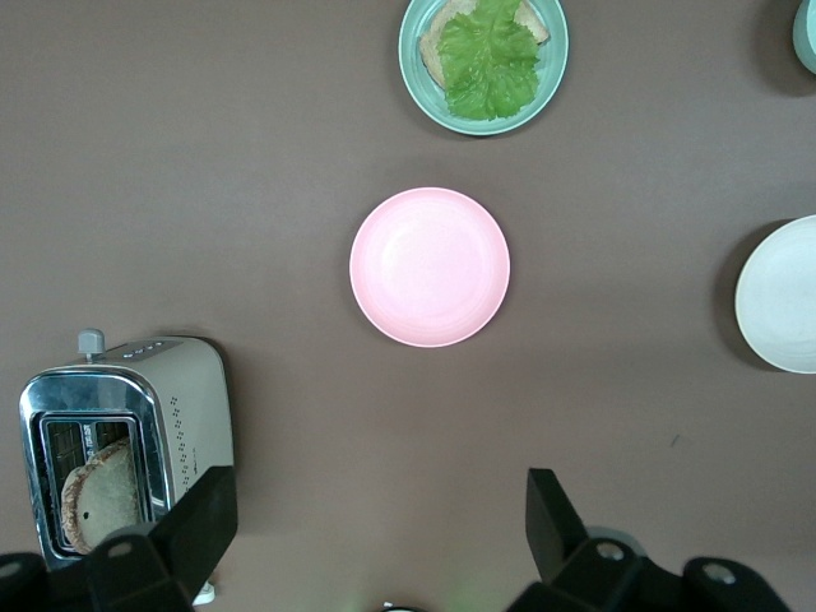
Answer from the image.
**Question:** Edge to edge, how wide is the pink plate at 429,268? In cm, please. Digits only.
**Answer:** 20.1

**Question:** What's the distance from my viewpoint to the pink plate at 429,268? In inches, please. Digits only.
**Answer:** 24.9

